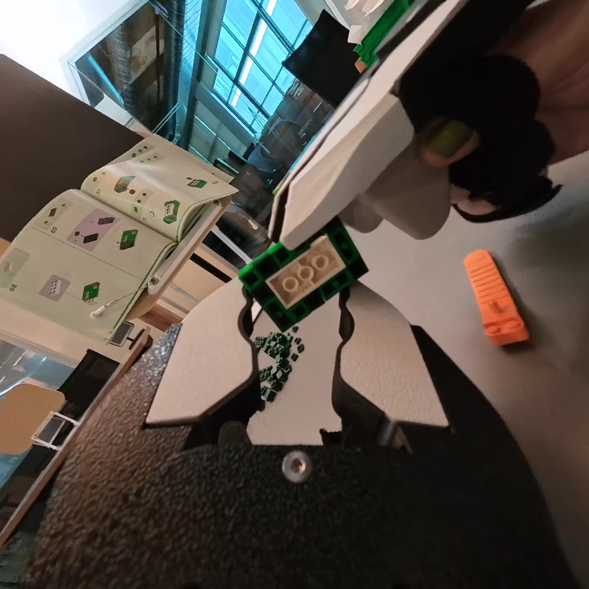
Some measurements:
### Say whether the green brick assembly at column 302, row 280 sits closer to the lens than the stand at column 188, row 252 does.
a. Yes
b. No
a

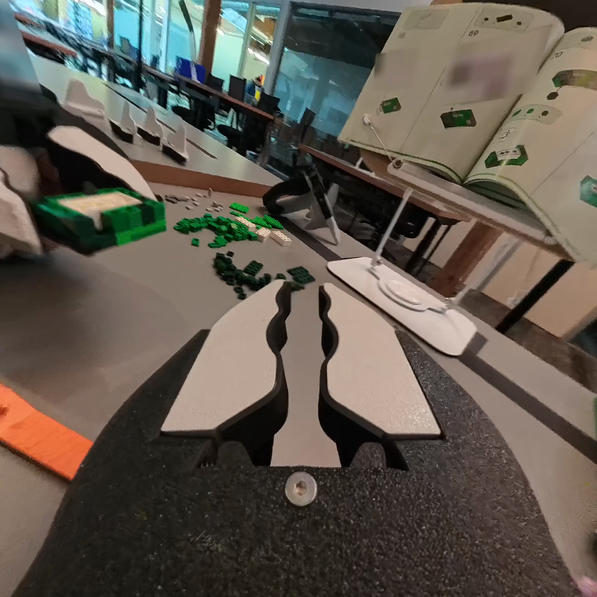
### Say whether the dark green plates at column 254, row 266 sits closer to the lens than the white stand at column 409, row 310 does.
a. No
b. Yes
b

